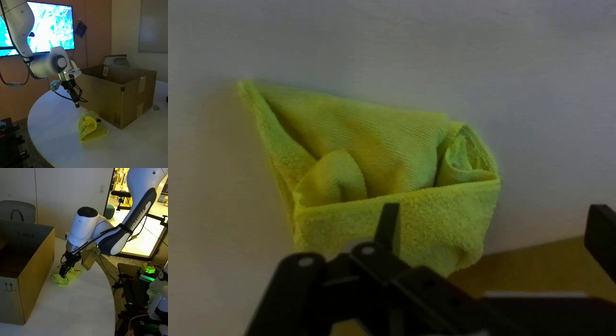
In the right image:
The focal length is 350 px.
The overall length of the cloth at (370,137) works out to 16 cm.
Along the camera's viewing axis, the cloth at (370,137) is 23 cm out.
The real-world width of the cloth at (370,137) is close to 9 cm.
